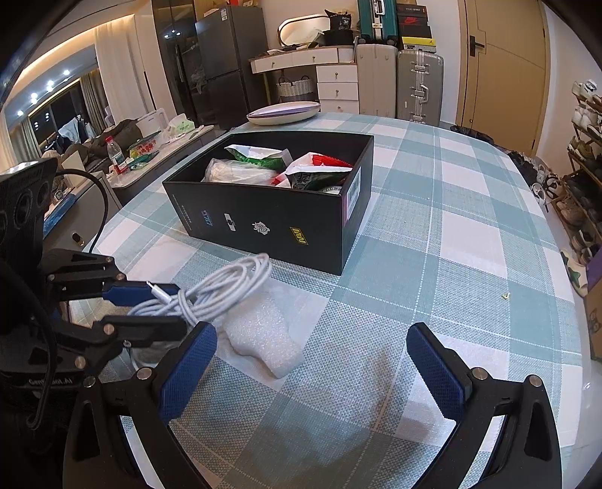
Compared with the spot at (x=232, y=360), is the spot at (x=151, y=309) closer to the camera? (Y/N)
Y
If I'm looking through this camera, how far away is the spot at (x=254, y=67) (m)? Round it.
About 1.53 m from the camera.
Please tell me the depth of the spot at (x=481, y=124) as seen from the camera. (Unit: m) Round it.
Maybe 1.44 m.
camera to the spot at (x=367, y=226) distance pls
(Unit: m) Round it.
Roughly 0.22 m from the viewpoint.
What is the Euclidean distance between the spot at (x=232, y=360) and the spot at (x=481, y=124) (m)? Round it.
Somewhere around 2.48 m.
